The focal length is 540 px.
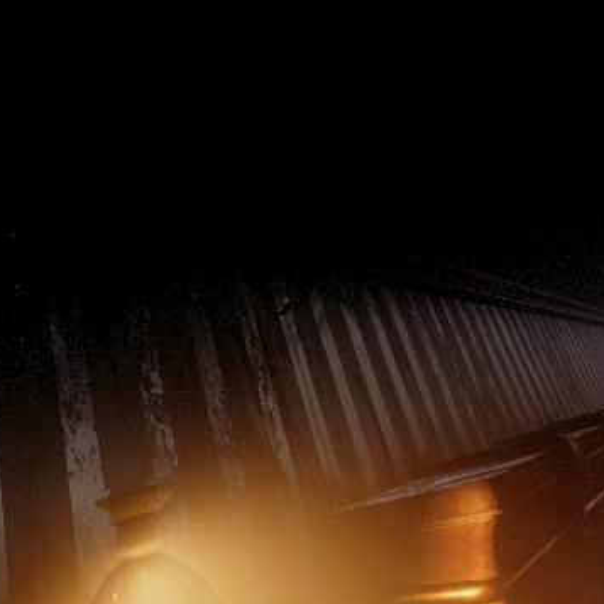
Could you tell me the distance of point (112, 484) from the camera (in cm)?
120

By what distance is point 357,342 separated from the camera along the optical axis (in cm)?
232

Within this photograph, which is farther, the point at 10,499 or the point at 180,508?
the point at 180,508

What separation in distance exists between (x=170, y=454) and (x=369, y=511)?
628 millimetres

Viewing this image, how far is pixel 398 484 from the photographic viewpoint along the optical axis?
2113 mm

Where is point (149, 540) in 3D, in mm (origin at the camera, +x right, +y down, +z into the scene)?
(-349, 541, 1224)

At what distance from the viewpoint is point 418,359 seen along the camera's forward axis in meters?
2.70

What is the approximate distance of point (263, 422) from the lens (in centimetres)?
167

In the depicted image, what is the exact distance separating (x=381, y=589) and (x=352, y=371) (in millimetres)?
767

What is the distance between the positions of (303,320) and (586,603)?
129cm

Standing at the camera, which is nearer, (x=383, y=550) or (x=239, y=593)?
(x=239, y=593)

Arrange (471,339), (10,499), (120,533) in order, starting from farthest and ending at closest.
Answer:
(471,339)
(120,533)
(10,499)

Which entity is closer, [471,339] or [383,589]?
[383,589]

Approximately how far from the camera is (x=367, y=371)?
7.49ft

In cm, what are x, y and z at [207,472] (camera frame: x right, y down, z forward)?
(-25, 45, 143)

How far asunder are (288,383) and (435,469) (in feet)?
2.37

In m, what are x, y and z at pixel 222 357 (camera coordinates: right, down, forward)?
(-0.25, 0.17, 1.64)

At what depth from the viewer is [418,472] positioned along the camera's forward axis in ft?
7.19

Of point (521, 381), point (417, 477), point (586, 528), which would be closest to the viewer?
point (586, 528)

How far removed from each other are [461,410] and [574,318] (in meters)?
3.49

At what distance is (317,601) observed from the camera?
156 cm

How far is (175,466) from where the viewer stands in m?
1.35

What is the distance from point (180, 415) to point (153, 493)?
216 mm
